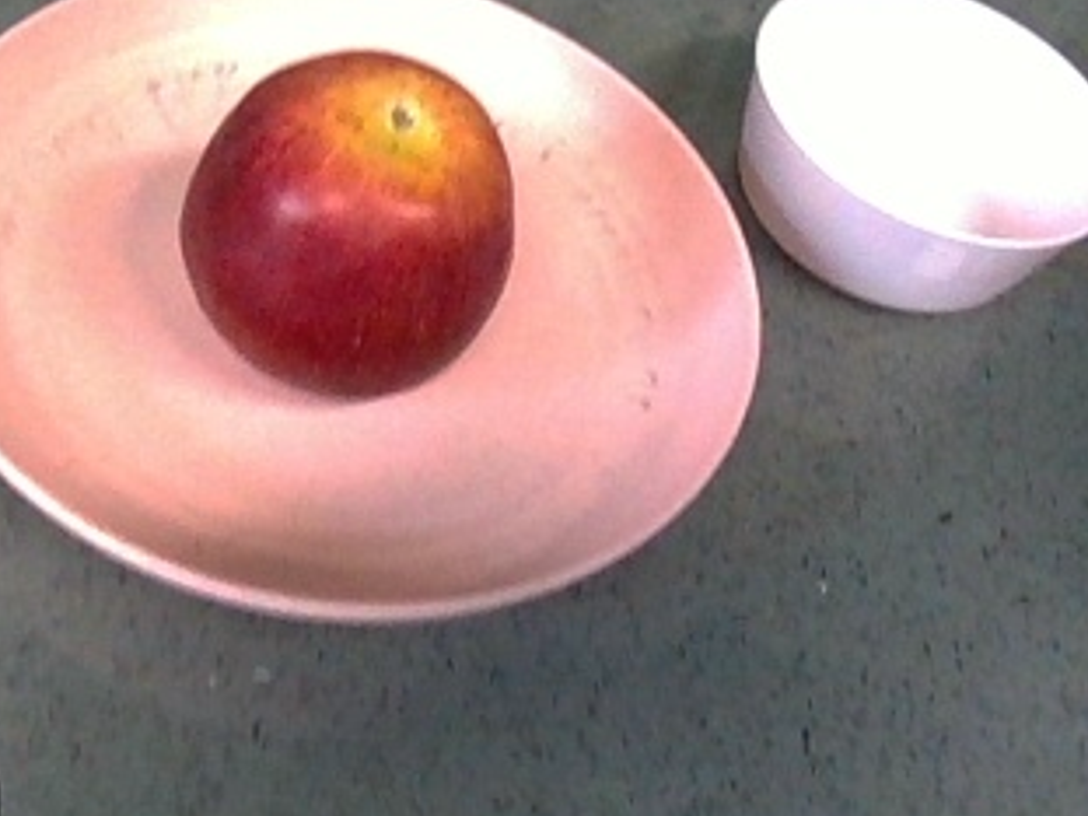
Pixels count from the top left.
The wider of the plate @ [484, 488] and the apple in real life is the plate.
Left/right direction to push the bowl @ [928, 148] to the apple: left.
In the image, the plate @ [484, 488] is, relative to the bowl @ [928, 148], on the left.
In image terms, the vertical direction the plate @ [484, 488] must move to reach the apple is up.
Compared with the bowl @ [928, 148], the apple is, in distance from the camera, closer.
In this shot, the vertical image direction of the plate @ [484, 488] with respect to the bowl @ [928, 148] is down.
